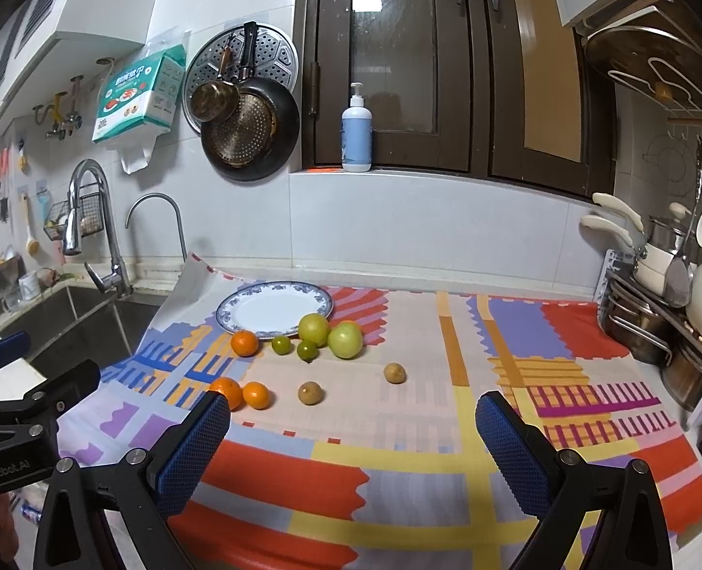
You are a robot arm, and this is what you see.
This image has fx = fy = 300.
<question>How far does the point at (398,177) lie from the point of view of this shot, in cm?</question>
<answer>53.6 cm.</answer>
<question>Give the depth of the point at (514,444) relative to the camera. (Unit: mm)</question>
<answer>72 mm.</answer>
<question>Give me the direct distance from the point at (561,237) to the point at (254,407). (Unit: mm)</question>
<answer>644 mm.</answer>
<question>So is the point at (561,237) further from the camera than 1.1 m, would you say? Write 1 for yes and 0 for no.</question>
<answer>0</answer>
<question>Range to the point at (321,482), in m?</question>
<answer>0.232 m.</answer>
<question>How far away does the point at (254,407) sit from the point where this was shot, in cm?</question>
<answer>31.3 cm.</answer>
